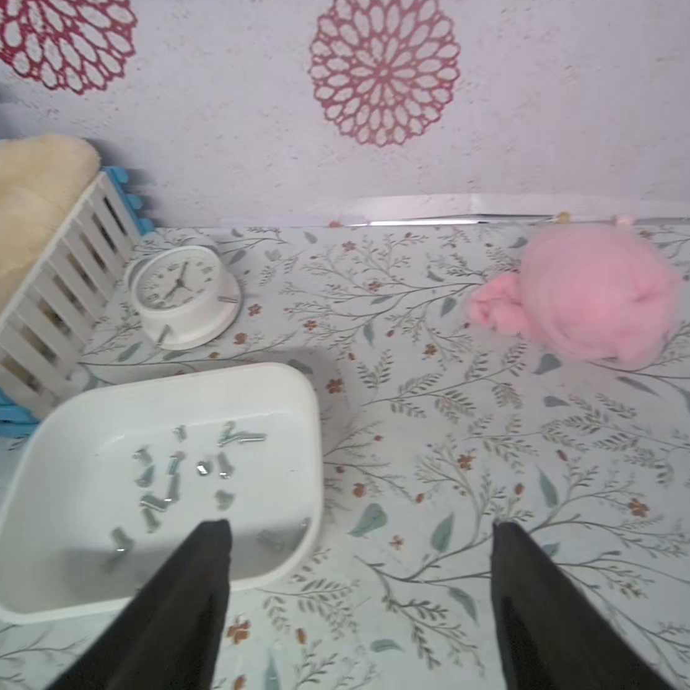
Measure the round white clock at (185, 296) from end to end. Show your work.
Actual span ≈ 11.9 cm
Edges: (170, 249), (201, 343)
Span in the image = √((201 - 170)² + (343 - 249)²) = 99 px
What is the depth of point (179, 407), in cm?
39.7
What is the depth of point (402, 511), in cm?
35.3
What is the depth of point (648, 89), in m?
0.46
